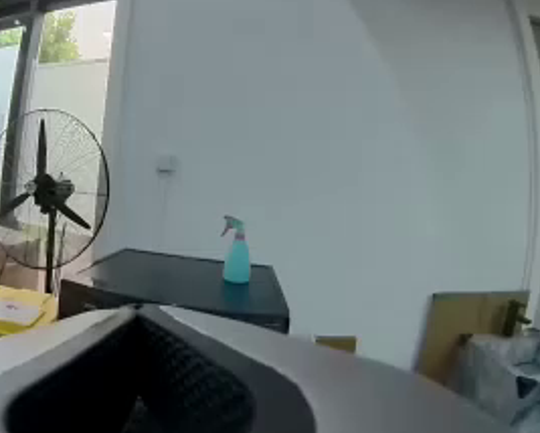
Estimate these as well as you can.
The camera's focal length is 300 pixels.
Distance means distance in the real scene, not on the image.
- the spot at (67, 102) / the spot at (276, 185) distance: 1.57 metres
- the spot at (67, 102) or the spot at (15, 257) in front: The spot at (15, 257)
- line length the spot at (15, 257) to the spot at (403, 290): 2.06 metres
